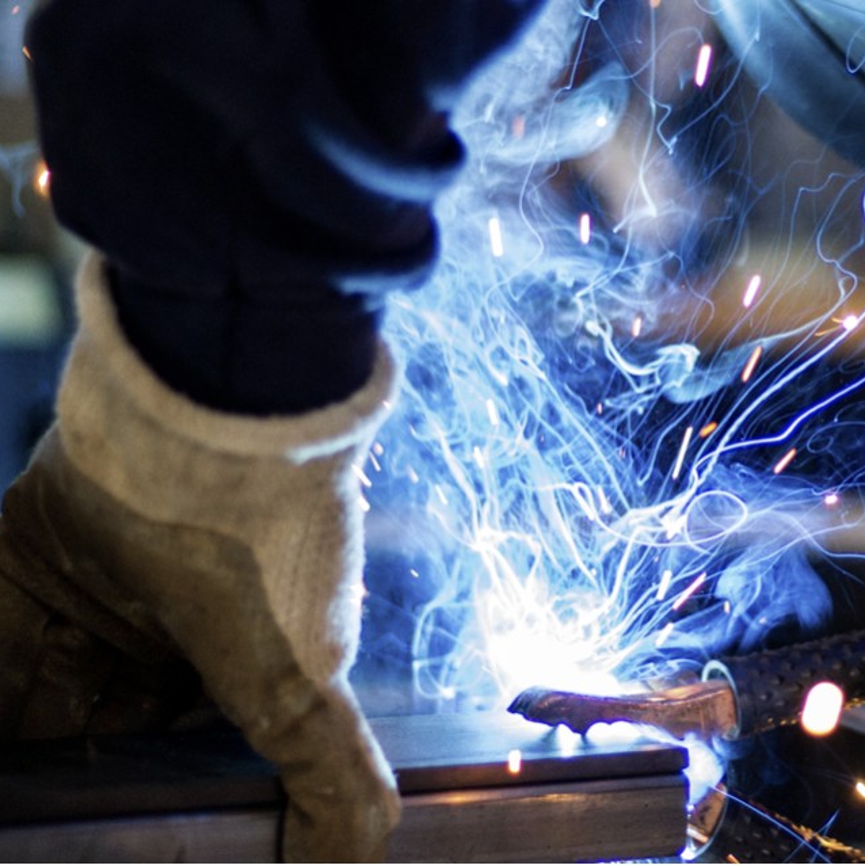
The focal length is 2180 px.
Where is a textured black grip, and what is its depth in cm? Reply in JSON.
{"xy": [860, 667], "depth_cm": 79.5}
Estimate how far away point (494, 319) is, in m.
0.975
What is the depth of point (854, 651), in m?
0.798
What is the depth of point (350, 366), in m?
0.659
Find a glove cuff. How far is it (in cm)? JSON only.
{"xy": [227, 483], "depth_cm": 65.4}
